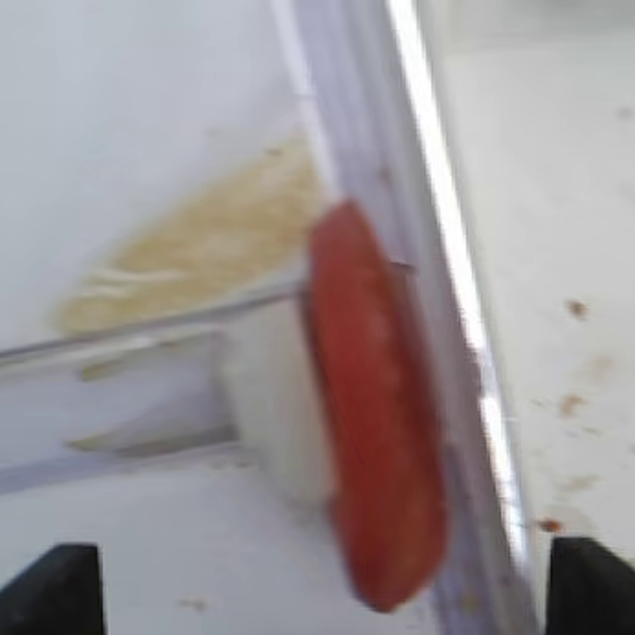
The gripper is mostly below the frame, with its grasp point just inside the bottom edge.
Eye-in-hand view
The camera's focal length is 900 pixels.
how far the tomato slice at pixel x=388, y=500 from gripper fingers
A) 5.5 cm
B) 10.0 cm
A
